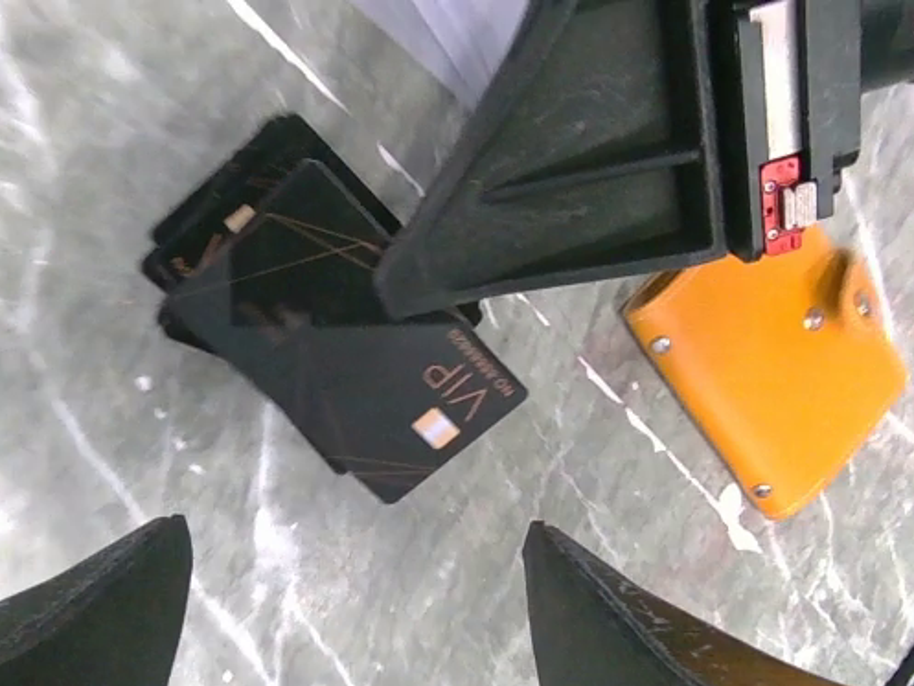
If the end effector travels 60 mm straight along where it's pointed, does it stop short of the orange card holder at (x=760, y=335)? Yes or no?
Yes.
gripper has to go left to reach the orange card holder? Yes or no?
No.
